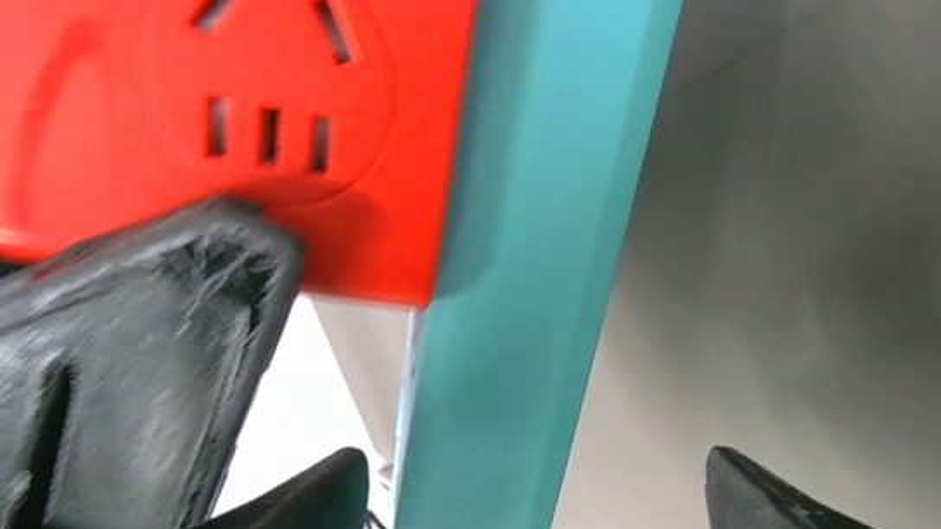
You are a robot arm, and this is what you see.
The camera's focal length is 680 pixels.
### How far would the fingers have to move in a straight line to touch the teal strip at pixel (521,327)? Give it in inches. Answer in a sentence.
The teal strip at pixel (521,327) lies roughly 1.8 inches from the fingertips.

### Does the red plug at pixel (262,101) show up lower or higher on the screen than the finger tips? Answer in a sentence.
In the photo, the red plug at pixel (262,101) appears higher than the finger tips.

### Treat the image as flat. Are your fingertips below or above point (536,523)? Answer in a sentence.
The fingertips appear above point (536,523) in the image.

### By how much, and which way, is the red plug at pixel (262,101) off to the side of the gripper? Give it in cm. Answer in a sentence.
Compared with the fingertips, the red plug at pixel (262,101) sits off to the side by 3.3 centimeters left.

